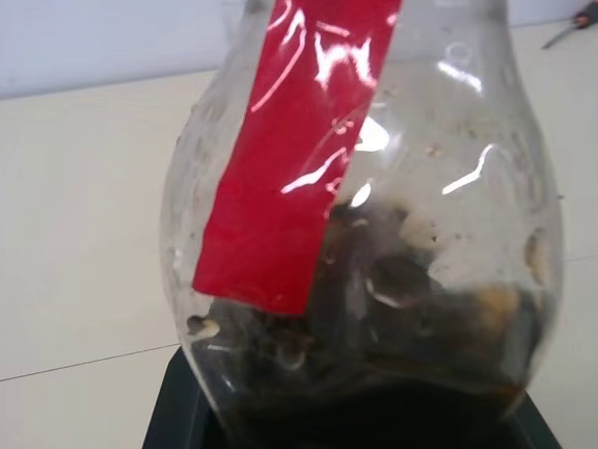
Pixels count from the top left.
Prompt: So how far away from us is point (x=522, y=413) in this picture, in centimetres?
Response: 7 cm

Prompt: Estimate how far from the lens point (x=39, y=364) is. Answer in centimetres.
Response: 22 cm

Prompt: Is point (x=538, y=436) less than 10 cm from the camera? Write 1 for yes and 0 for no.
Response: 1

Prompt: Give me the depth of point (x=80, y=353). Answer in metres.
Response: 0.22 m

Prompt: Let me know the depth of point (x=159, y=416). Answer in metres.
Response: 0.07 m

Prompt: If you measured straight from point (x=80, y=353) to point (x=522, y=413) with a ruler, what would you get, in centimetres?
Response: 23 cm

